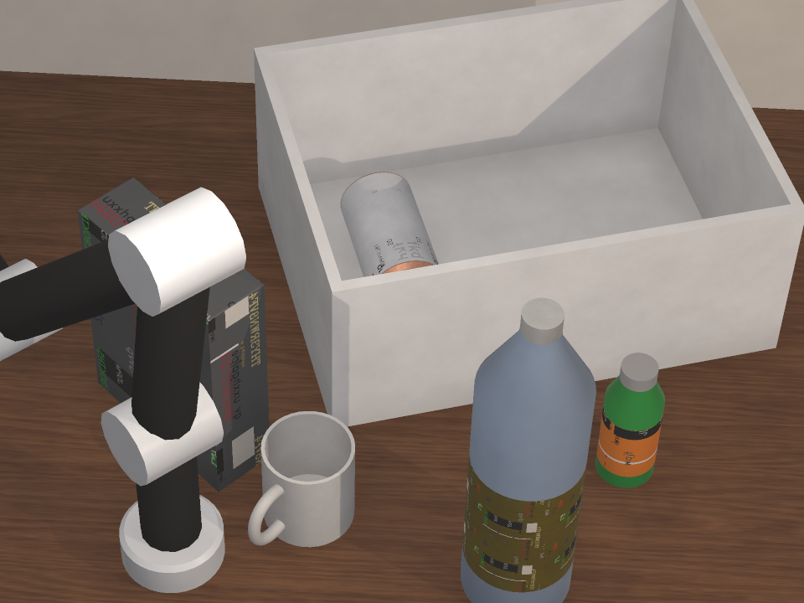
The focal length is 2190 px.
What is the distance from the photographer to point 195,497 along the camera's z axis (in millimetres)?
1686

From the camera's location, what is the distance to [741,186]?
6.256 ft

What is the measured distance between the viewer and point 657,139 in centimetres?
209.4

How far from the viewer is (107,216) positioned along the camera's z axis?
5.629 ft

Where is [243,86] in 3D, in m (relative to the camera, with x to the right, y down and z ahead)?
(-0.155, -0.210, 2.136)

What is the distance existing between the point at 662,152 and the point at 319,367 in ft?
1.435

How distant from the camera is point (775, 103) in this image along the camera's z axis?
2.298 metres

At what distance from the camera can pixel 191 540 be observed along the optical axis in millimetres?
1715

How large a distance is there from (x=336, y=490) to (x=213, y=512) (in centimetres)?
10.2

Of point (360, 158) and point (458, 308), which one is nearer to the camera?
point (458, 308)

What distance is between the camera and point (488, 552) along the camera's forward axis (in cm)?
166.5

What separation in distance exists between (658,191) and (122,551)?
25.06 inches

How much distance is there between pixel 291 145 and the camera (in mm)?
1834

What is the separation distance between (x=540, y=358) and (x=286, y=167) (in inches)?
15.98

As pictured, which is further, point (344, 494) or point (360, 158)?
point (360, 158)

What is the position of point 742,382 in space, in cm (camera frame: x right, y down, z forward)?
(29.4, 7.0, 189.2)

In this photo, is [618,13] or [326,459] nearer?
[326,459]
